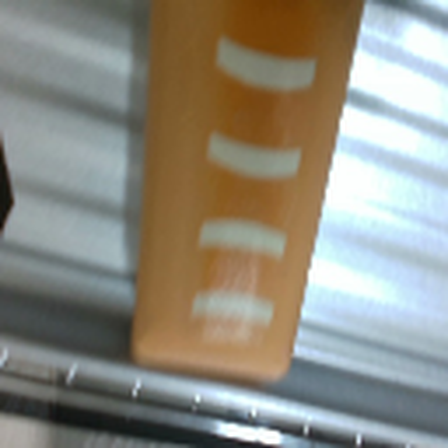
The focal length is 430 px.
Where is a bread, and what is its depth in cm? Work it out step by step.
Pixel: (243, 183)
Endpoints: (145, 181), (323, 191)
Apparent span = √((323 - 145)² + (191 - 181)²) = 178 px
Physical span ≈ 4.3 cm
Distance from the camera = focal length × physical span / apparent span = 430 × 4.3 / 178 = 10.4 cm
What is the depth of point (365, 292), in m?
0.142
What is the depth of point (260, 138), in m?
0.095
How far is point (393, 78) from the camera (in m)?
0.121
